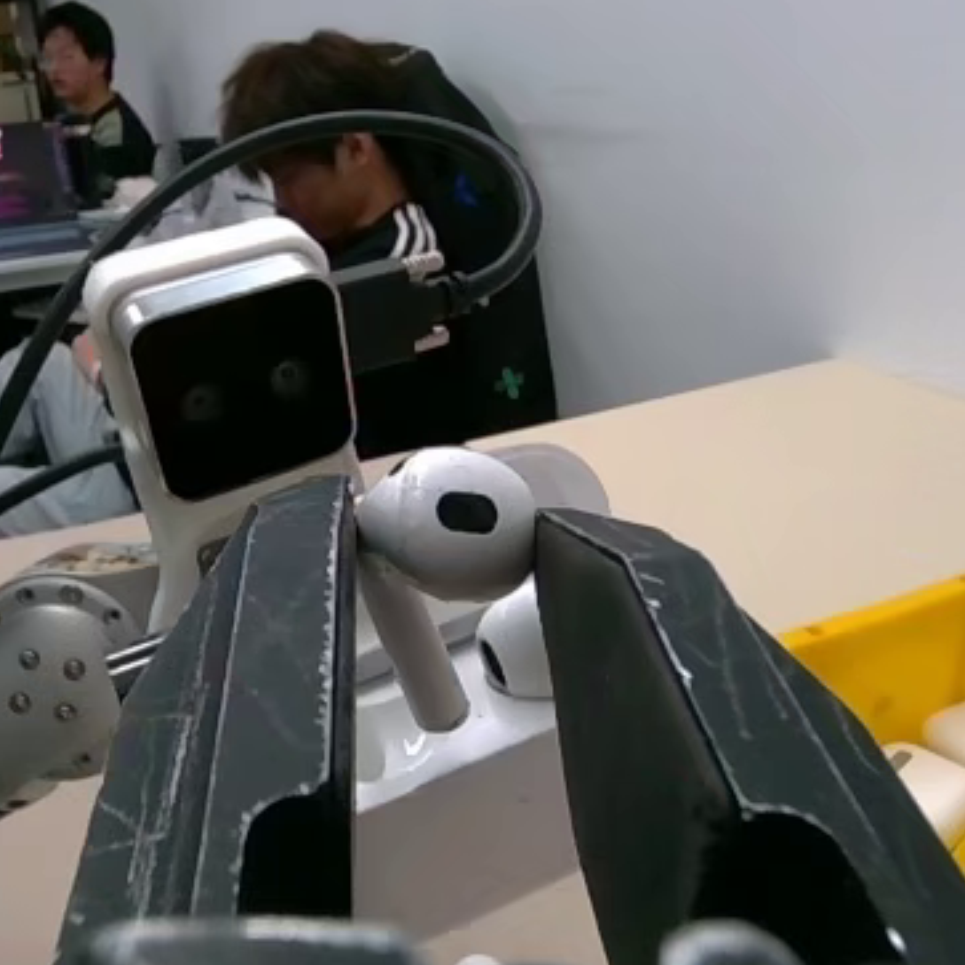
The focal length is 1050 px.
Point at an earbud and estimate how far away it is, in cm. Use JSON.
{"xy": [447, 517], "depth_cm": 10.1}
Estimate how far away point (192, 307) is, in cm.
19.2
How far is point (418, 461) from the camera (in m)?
0.109
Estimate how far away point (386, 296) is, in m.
0.217
